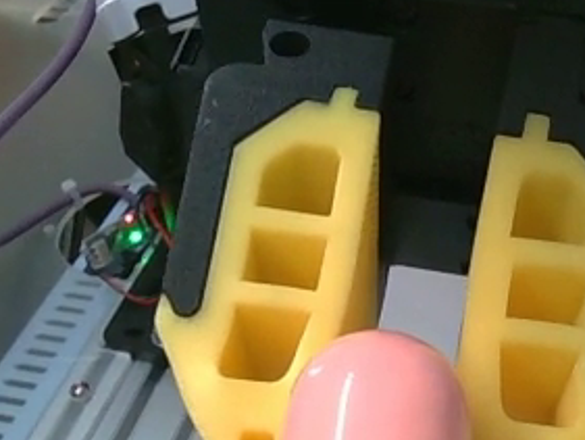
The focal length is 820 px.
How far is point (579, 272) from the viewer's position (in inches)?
4.17

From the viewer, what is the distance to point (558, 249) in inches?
4.25

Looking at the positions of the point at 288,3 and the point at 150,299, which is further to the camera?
the point at 150,299

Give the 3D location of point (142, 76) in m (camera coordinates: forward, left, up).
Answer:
(0.412, 0.070, 0.067)

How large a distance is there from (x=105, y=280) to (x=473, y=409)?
15.84 inches

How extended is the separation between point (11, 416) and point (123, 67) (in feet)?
0.595

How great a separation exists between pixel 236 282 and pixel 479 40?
5.5 centimetres

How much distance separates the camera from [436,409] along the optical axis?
8.4cm

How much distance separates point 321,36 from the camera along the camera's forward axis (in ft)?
0.421

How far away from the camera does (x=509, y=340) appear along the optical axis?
0.104 m

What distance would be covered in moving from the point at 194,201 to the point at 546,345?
0.052 meters

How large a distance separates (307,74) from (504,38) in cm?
3.2

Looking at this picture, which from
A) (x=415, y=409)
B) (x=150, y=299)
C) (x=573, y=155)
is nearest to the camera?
(x=415, y=409)

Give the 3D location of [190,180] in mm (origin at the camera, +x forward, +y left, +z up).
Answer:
(120, 14, 5)

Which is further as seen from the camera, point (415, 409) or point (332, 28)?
point (332, 28)

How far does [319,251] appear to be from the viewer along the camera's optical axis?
0.115m

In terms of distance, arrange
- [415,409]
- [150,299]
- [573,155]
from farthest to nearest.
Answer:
[150,299], [573,155], [415,409]

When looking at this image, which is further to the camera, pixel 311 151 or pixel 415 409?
pixel 311 151

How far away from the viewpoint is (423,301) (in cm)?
45.5

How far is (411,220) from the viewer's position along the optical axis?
0.527ft

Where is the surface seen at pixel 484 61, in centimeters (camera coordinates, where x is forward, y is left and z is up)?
(13.3, -3.1, 2.5)

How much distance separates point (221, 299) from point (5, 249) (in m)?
0.446

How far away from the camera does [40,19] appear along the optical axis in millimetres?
763
